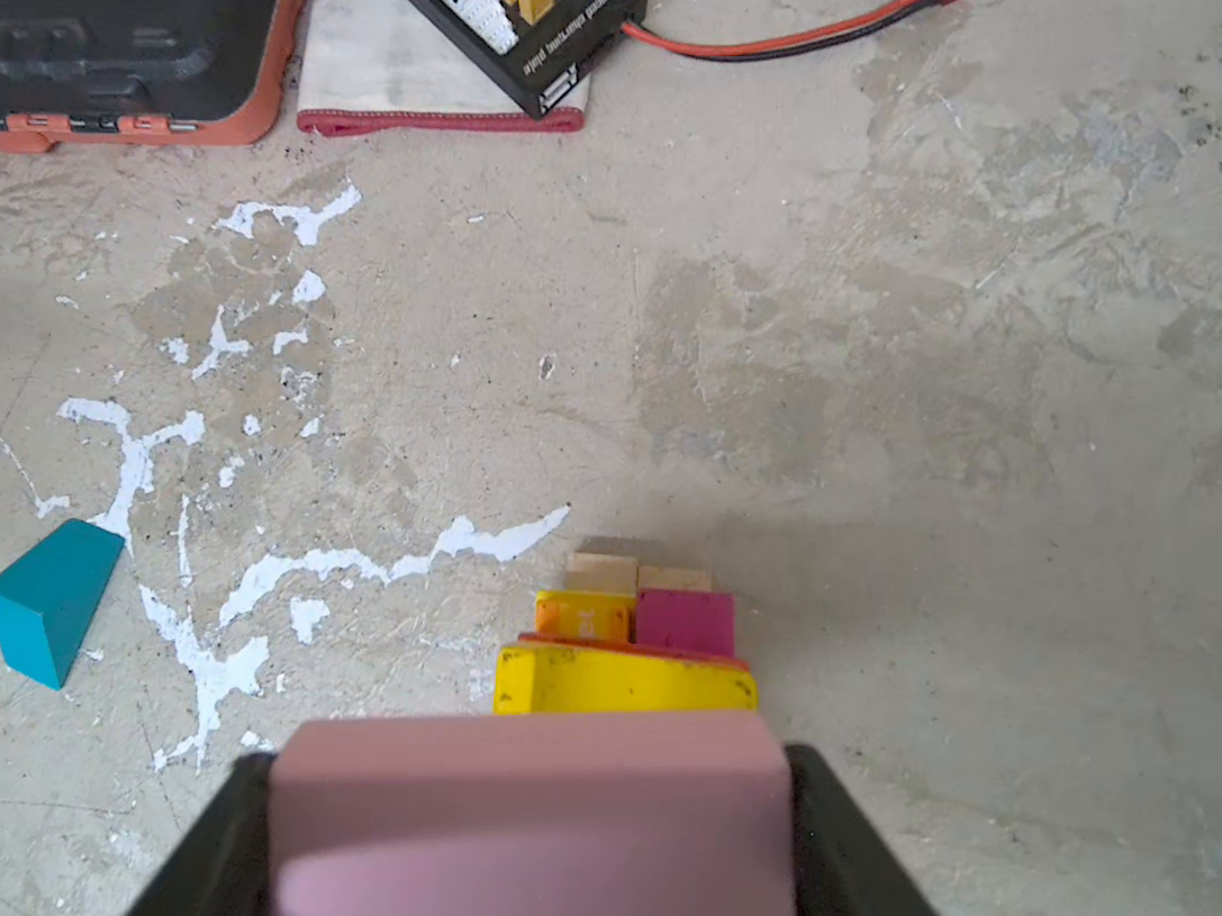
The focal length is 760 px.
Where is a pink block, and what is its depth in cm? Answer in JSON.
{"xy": [519, 871], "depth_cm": 8.4}
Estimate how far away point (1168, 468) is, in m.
0.254
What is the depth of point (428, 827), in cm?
8.5
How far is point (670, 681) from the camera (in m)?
0.196
